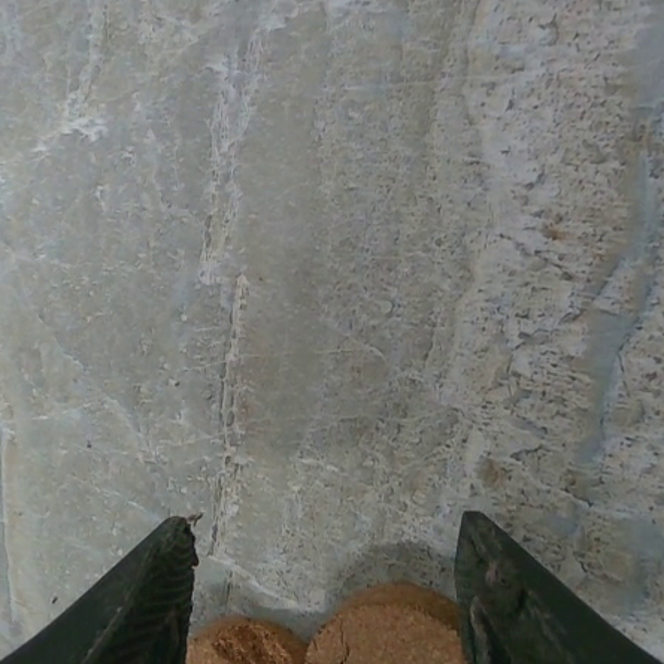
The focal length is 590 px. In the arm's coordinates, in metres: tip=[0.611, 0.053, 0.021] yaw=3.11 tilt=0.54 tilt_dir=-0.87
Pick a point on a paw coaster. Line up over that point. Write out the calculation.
Paw coaster: at (337, 646)
Where the gripper would land: (346, 524)
Gap right in the picture ≈ 0.000 m
Gap up in the picture ≈ -0.021 m
Picture right, in the arm's axes = (cos(yaw), sin(yaw)) = (cos(3.11), sin(3.11)) = (-1.000, 0.032)
Picture up, in the arm's axes = (-sin(yaw), cos(yaw)) = (-0.032, -1.000)
Move = gap right · picture right + gap up · picture up = 0.000 · (-1.000, 0.032) + (-0.021) · (-0.032, -1.000) = (0.001, 0.021) m
New position = tip + move = (0.611, 0.053) + (0.001, 0.021) = (0.612, 0.074) m
Distance to move = √(0.001² + 0.021²) = 0.021 m
Already lined up (within 0.02 m)? 0.021 ≥ 0.02, so no
